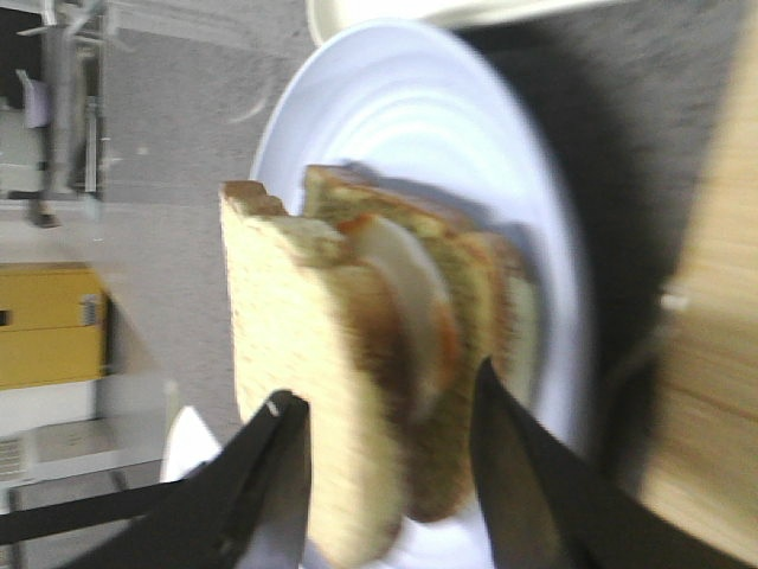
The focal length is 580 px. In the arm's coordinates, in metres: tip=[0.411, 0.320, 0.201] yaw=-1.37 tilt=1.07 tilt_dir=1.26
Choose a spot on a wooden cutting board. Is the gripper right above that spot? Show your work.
Wooden cutting board: pixel (701, 474)
Where the gripper would land: (622, 399)
Error right in the picture ~ 0.025 m
Error up in the picture ~ -0.012 m
Picture right, in the arm's axes = (cos(yaw), sin(yaw)) = (cos(-1.37), sin(-1.37)) = (0.199, -0.980)
Picture up, in the arm's axes = (-sin(yaw), cos(yaw)) = (0.980, 0.199)
Move = error right * picture right + error up * picture up = 0.025 * (0.199, -0.980) + (-0.012) * (0.980, 0.199) = (-0.007, -0.027) m
Goal = tip + move = (0.411, 0.320) + (-0.007, -0.027) = (0.404, 0.293) m
Length of the move = sqrt((-0.007)**2 + (-0.027)**2) = 0.028 m
Lined up (within 0.02 m)? 0.028 >= 0.02, so no
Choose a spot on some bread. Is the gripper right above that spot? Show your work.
Bread: pixel (316, 326)
Where the gripper would land: (622, 399)
Error right in the picture ~ -0.047 m
Error up in the picture ~ 0.021 m
Picture right, in the arm's axes = (cos(yaw), sin(yaw)) = (cos(-1.37), sin(-1.37)) = (0.199, -0.980)
Picture up, in the arm's axes = (-sin(yaw), cos(yaw)) = (0.980, 0.199)
Move = error right * picture right + error up * picture up = -0.047 * (0.199, -0.980) + 0.021 * (0.980, 0.199) = (0.011, 0.050) m
Goal = tip + move = (0.411, 0.320) + (0.011, 0.050) = (0.422, 0.370) m
Length of the move = sqrt(0.011**2 + 0.050**2) = 0.051 m
Lined up (within 0.02 m)? 0.051 >= 0.02, so no
